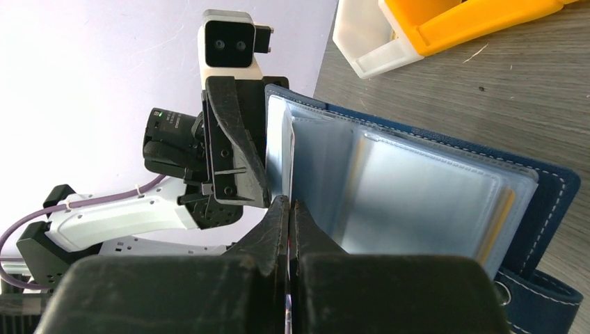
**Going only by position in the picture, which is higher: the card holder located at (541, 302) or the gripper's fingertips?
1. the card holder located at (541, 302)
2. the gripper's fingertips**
2

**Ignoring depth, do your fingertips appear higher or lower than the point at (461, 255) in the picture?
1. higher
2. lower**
1

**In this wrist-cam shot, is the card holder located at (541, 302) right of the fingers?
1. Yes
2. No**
1

